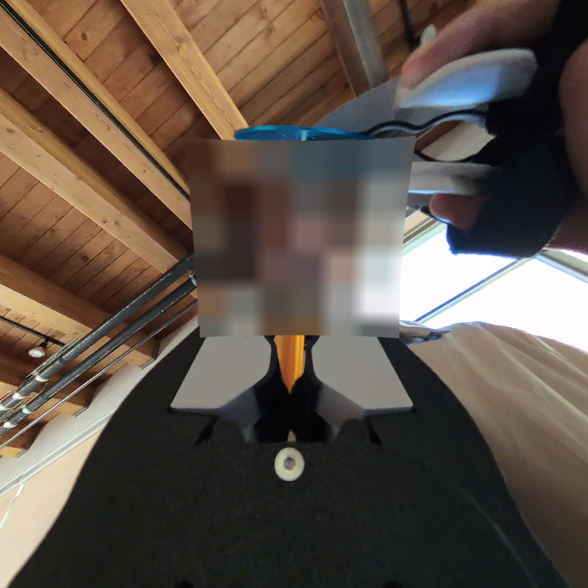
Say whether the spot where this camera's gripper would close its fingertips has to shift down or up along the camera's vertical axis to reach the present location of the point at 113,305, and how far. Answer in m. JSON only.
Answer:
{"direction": "down", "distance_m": 0.147}

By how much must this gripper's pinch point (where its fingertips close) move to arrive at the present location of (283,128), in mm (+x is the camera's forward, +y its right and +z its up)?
(-56, -3, 49)

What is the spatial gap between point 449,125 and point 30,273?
4.398 m

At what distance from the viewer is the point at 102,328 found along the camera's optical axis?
2313mm

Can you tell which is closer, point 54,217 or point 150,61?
point 150,61

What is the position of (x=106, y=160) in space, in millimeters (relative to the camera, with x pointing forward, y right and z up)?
(2076, -1576, 1127)

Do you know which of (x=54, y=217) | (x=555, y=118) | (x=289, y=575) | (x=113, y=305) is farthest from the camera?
(x=113, y=305)

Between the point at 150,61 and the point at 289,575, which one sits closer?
the point at 289,575

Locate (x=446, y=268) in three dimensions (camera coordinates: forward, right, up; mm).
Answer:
(2090, 1288, 219)

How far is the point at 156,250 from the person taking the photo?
7.489 ft

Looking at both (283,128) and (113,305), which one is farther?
(113,305)

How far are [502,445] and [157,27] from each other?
238.3cm

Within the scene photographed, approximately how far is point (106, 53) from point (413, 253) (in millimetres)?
2841

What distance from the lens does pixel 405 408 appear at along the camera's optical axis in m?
0.064

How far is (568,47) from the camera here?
65 mm

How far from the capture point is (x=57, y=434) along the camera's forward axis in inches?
125.32

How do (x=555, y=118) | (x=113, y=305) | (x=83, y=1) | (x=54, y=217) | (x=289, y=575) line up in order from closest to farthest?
1. (x=289, y=575)
2. (x=555, y=118)
3. (x=83, y=1)
4. (x=54, y=217)
5. (x=113, y=305)

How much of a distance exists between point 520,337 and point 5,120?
8.828 ft

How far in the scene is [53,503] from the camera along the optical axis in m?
2.440

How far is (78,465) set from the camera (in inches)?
103.61

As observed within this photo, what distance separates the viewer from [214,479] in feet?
0.156

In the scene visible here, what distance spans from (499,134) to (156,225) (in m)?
2.830

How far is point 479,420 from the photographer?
192mm

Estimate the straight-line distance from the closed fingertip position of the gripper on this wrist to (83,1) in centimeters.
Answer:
265.2

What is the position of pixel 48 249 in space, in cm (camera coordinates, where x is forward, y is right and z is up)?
(236.9, -235.4, 43.1)

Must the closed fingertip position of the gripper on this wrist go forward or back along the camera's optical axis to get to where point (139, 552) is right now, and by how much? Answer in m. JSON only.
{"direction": "back", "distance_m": 0.113}

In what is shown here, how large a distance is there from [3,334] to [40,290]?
36.40 inches
